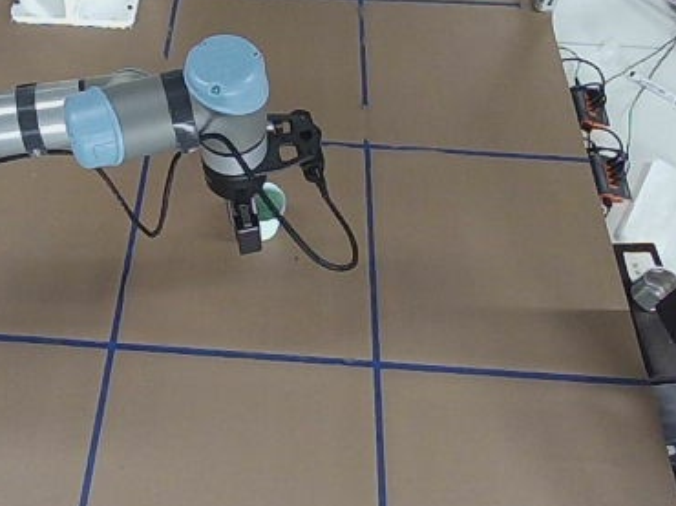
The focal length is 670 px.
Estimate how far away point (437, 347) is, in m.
1.02
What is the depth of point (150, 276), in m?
1.09
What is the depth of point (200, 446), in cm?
93.9
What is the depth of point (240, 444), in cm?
94.1
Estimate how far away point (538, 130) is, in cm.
125.9
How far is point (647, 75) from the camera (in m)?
1.47
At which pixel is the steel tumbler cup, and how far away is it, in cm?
(651, 287), 108.4 cm
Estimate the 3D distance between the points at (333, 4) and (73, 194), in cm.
68.5
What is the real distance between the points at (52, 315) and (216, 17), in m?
0.70
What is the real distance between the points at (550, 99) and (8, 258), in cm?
103.6
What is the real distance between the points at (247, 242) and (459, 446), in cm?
44.9
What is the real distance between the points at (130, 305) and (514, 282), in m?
0.61
